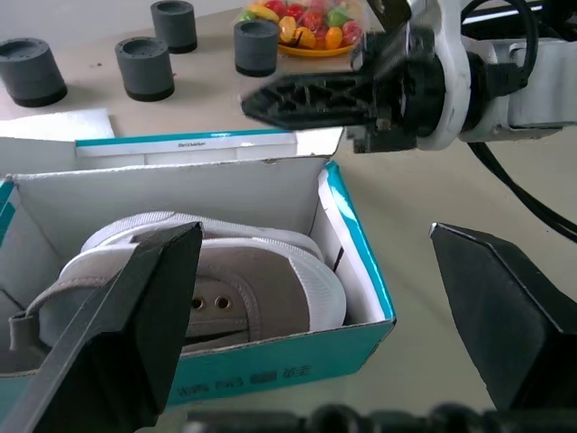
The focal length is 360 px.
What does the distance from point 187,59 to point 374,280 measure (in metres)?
0.416

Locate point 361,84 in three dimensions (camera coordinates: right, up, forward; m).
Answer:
(0.039, 0.071, 0.182)

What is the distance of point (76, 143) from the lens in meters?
0.296

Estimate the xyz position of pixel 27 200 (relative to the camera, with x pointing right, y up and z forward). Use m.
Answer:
(-0.151, 0.011, 0.203)

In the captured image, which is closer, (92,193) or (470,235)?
(470,235)

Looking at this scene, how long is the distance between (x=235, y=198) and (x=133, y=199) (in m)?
0.063

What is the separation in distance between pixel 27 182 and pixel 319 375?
7.88 inches

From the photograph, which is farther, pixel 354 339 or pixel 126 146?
pixel 126 146

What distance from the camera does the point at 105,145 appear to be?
300mm

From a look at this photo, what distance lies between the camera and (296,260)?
0.623ft

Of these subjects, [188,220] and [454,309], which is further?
[188,220]

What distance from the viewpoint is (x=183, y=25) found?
45.4 centimetres

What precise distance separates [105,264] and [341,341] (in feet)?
0.398

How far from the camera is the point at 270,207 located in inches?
9.69

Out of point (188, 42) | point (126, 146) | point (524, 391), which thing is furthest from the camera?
point (188, 42)

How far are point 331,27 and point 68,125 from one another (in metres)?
0.367

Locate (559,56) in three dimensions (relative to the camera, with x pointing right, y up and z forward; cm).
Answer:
(13.7, 8.2, 17.3)

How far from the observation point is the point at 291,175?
0.760 feet

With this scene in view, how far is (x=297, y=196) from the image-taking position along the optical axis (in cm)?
24.5

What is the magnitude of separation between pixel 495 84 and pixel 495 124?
2.2cm

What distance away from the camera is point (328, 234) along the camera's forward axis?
23.2 centimetres

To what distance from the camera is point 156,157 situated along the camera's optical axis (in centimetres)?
32.0

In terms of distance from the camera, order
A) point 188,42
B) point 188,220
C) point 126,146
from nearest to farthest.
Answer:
point 188,220
point 126,146
point 188,42
